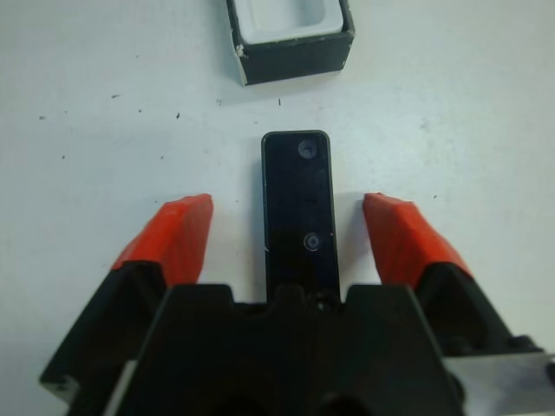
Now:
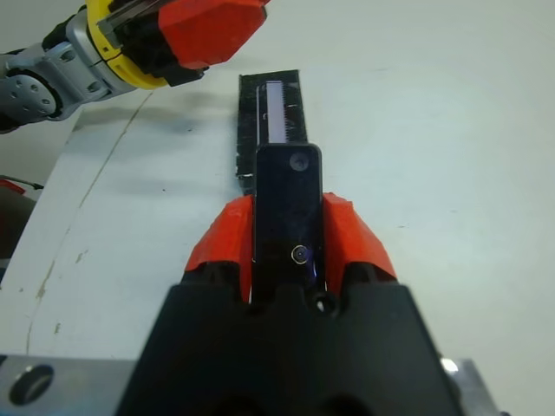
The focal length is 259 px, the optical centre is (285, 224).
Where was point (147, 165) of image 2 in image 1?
out of view
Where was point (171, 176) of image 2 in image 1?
out of view
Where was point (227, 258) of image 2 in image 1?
on the gripper
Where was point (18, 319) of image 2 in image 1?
out of view
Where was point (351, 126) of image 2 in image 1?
out of view
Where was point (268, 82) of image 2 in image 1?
out of view
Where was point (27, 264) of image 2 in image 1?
out of view
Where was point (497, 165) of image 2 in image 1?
out of view
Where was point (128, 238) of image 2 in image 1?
out of view
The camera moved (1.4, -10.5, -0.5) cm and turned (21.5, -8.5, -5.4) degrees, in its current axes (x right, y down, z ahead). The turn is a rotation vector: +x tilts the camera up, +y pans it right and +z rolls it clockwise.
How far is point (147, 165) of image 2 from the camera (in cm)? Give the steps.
In image 1: out of view, so can't triangulate
Estimated depth: about 22.2 cm
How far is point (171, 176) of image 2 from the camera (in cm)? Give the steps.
In image 1: out of view, so can't triangulate
Estimated depth: about 21.5 cm
